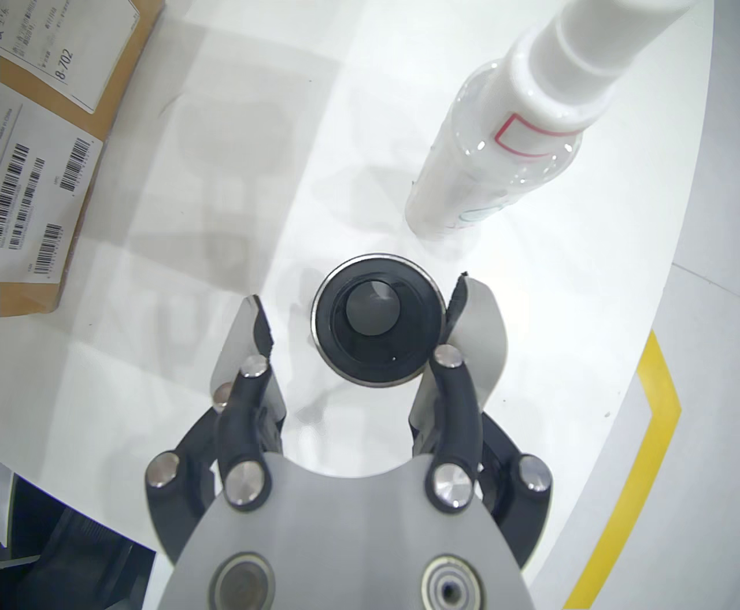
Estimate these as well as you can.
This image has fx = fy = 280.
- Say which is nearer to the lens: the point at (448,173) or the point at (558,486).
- The point at (448,173).
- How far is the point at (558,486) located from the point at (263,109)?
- Approx. 12.3 inches.
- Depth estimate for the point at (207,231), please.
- Approx. 6.8 inches.
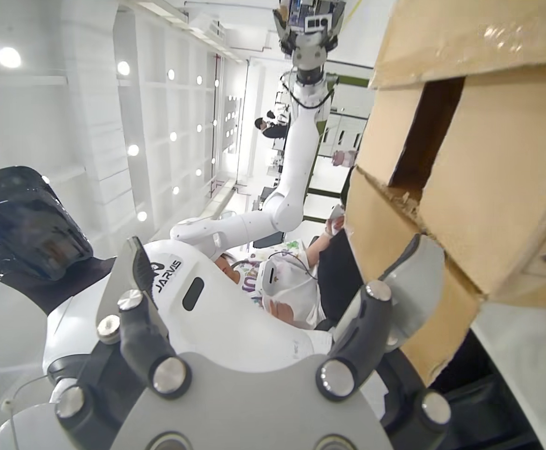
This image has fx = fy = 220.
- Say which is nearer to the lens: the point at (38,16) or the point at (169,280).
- The point at (169,280).
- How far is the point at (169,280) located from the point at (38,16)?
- Approx. 208.2 inches.
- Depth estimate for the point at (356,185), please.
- Approx. 14.2 inches.
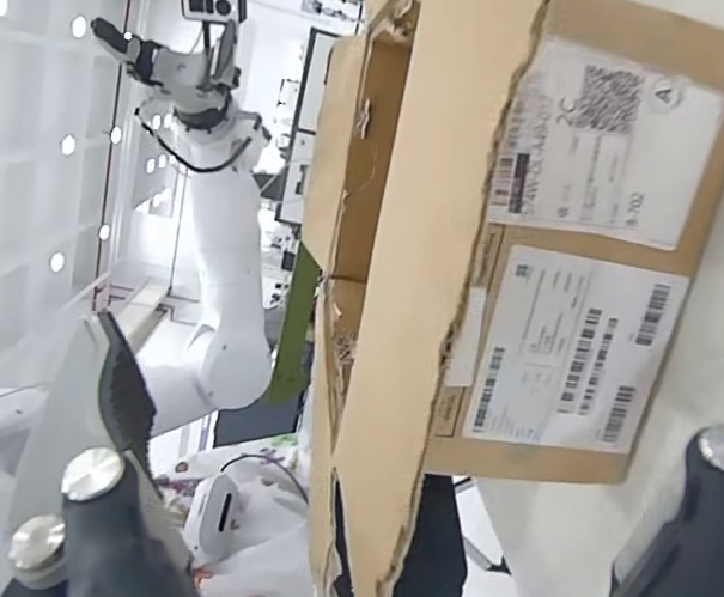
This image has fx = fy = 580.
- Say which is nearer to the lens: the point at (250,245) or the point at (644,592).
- The point at (644,592).
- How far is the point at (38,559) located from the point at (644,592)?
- Approx. 3.1 inches.
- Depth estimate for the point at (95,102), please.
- Approx. 262.6 inches.
